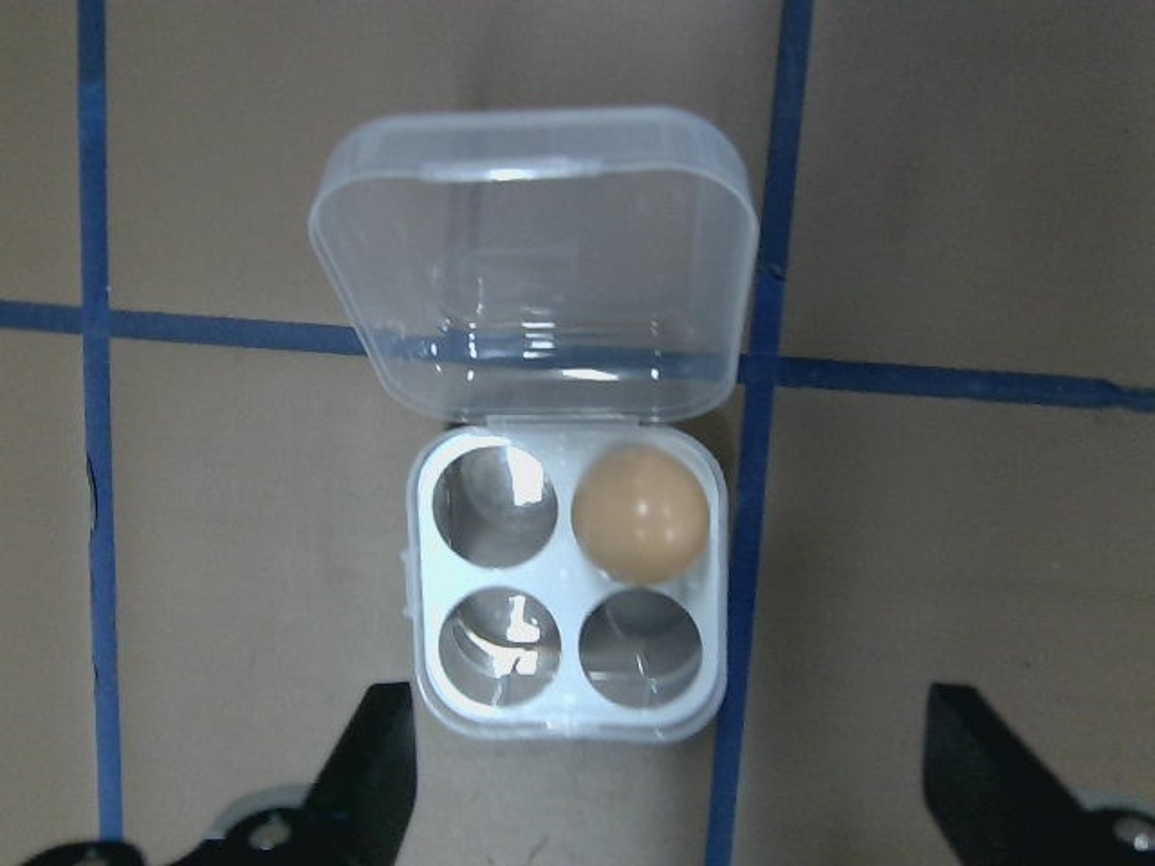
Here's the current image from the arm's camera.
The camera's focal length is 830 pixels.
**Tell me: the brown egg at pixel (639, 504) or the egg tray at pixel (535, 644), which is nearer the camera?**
The brown egg

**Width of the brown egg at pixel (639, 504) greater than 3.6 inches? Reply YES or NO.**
NO

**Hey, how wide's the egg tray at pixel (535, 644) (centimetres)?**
10.2 centimetres

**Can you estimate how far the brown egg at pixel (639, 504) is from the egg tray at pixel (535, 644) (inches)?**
3.3 inches

